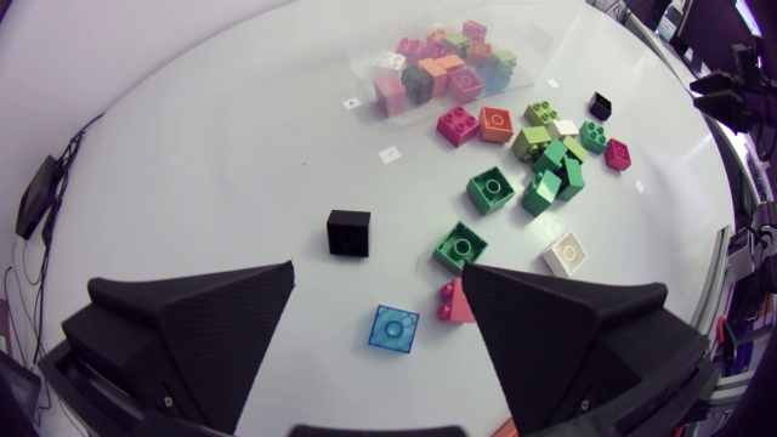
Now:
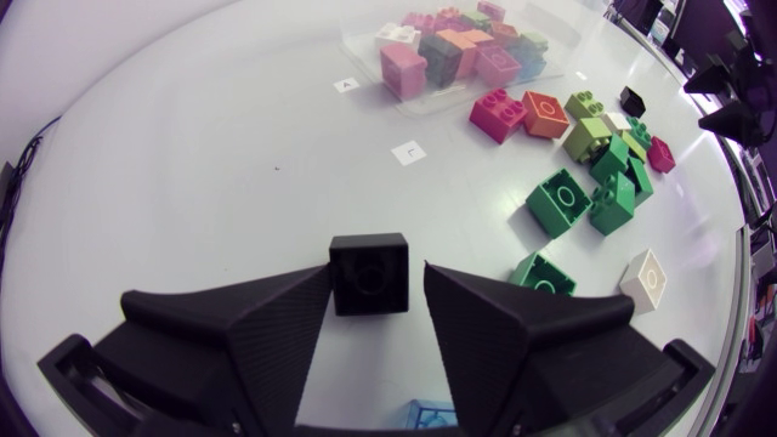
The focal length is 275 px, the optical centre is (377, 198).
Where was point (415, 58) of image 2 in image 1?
[396, 87]
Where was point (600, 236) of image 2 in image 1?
[530, 216]
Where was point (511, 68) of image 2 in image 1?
[475, 87]
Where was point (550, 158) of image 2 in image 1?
[498, 157]
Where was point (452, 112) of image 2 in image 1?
[426, 123]
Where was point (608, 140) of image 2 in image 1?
[547, 144]
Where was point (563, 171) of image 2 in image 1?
[495, 169]
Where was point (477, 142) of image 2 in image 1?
[440, 146]
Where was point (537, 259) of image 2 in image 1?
[458, 225]
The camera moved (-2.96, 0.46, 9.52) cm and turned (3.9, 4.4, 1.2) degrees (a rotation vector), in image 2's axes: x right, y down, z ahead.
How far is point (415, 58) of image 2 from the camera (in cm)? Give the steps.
Same point in image 1: (396, 87)
Lens distortion: too large to triangulate
Estimated depth ≈ 16.6 cm
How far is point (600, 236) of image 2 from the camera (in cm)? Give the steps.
Same point in image 1: (530, 216)
Lens distortion: too large to triangulate
Estimated depth ≈ 14.6 cm
